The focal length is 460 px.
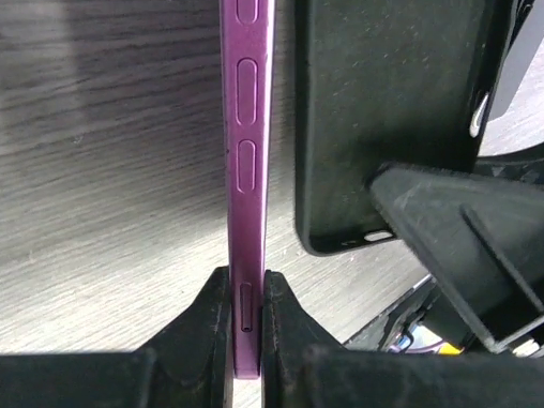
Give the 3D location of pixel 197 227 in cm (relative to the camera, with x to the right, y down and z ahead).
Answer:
(-2.8, 0.9, 17.3)

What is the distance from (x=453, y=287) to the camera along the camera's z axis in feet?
0.589

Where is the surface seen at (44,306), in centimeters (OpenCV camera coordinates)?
(-6.9, 3.1, 13.7)

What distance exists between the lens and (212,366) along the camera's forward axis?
0.076 meters

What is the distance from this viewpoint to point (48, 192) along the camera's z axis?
11.8 centimetres

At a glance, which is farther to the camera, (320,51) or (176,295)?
(176,295)

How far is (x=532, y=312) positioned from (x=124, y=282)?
152mm

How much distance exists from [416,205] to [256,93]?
0.341 ft

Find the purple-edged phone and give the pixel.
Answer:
(246, 155)

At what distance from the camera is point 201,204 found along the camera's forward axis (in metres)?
0.166

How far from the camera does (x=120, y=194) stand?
0.447 feet

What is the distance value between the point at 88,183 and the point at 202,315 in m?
0.053

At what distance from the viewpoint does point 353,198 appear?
20.0 centimetres

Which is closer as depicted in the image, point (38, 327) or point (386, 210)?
point (38, 327)

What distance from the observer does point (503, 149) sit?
1.578ft

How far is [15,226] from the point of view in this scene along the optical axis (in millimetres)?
116

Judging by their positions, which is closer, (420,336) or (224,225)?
(224,225)

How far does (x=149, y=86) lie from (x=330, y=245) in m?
0.111
